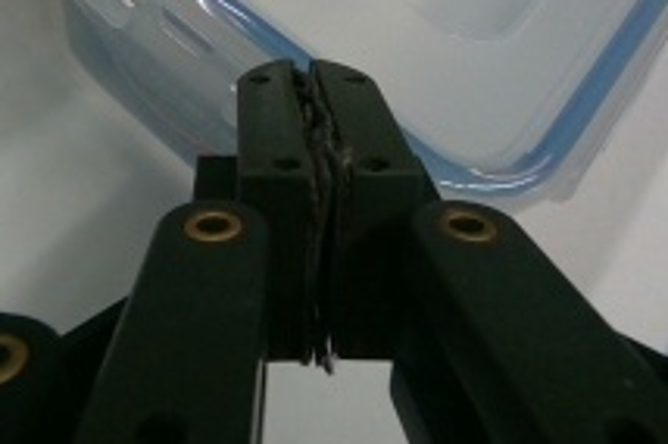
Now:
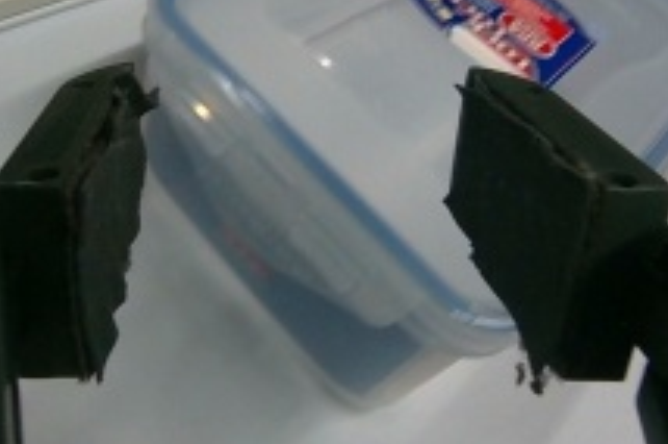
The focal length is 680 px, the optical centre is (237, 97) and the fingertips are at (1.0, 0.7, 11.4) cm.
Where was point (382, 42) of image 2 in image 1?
out of view
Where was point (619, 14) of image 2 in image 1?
out of view
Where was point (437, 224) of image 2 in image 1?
[419, 76]
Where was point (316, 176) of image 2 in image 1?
[246, 31]
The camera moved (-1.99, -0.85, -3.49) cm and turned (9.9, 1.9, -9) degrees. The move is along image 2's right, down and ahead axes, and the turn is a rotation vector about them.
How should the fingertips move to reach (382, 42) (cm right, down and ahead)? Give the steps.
Same point in image 1: out of view, so can't triangulate
Estimated depth ~ 18.2 cm
Right of the camera = (x - centre x) * depth / focal length = (382 - 237) * 18.2 / 680 = 3.9 cm
Down from the camera = (y - centre y) * depth / focal length = (42 - 97) * 18.2 / 680 = -1.5 cm
From the fingertips = (right, down, depth) - fingertips = (3.9, -1.5, 18.2) - (1.0, 0.7, 11.4) = (2.9, -2.2, 6.8) cm
Between the fingers? no
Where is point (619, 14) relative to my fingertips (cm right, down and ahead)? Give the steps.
Same point in image 1: out of view, so can't triangulate
Estimated depth ~ 22.4 cm
Right of the camera = (x - centre x) * depth / focal length = (619 - 237) * 22.4 / 680 = 12.6 cm
Down from the camera = (y - centre y) * depth / focal length = (14 - 97) * 22.4 / 680 = -2.7 cm
From the fingertips = (right, down, depth) - fingertips = (12.6, -2.7, 22.4) - (1.0, 0.7, 11.4) = (11.6, -3.4, 11.0) cm
Between the fingers? no
